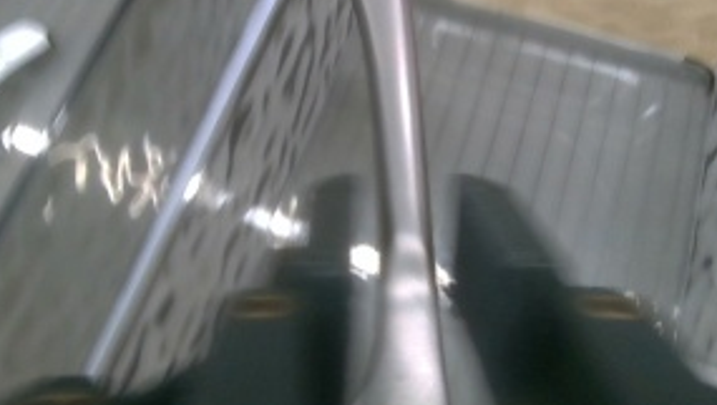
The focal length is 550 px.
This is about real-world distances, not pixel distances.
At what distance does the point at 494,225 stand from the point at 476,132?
5.24 inches

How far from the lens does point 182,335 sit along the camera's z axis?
14.7 centimetres

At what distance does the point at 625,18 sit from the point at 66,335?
23.1cm

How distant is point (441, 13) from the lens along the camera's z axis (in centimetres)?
23.4

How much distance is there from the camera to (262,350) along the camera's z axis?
0.06 m

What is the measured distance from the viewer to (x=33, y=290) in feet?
0.49

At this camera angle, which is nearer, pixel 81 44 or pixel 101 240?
pixel 101 240

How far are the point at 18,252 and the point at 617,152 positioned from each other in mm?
205

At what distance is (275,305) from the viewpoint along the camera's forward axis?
0.07 m

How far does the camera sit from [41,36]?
0.22 metres

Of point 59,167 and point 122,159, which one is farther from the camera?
point 122,159

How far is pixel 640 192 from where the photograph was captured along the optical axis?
0.21m

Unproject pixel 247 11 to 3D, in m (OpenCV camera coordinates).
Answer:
(-0.047, -0.081, 0.229)

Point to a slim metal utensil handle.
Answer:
[396,132]

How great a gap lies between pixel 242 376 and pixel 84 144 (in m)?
0.12

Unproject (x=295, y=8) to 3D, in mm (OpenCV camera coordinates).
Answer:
(-18, -56, 157)

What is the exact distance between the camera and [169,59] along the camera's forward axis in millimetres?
181

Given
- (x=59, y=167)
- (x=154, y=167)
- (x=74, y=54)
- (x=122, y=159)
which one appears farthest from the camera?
(x=74, y=54)
